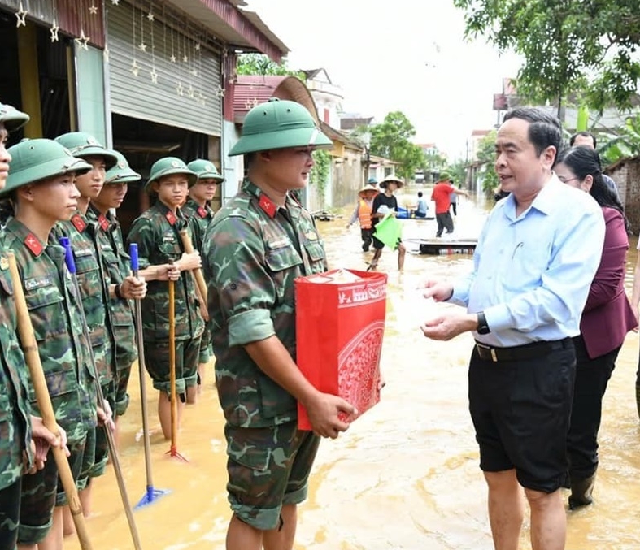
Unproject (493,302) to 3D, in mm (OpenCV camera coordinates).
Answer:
(687, 110, 2501)

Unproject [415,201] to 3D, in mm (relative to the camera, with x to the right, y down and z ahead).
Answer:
(5501, -4232, 36464)

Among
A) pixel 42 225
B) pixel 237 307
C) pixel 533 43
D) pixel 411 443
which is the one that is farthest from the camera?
pixel 533 43

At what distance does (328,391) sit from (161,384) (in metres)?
2.42

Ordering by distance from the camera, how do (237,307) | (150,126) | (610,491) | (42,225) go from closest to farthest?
(237,307)
(42,225)
(610,491)
(150,126)

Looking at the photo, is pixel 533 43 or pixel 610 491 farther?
pixel 533 43

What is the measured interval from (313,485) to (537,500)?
60.7 inches

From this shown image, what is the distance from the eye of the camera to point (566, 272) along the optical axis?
92.5 inches

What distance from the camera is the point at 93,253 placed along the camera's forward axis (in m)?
3.21

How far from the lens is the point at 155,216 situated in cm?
426

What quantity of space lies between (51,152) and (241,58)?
23.0 meters

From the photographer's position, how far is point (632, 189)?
17.4 meters

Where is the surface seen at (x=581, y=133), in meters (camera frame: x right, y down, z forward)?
(1.93, -1.04, 4.65)

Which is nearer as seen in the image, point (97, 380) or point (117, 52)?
point (97, 380)

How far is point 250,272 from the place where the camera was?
207cm

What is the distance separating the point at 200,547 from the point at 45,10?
170 inches

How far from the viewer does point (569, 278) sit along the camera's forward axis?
2344mm

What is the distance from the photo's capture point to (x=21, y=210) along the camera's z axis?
2.46 m

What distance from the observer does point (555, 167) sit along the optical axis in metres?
3.28

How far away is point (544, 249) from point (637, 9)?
1174cm

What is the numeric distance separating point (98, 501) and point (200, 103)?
21.8 feet

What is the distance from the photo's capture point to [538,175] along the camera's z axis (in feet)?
8.11
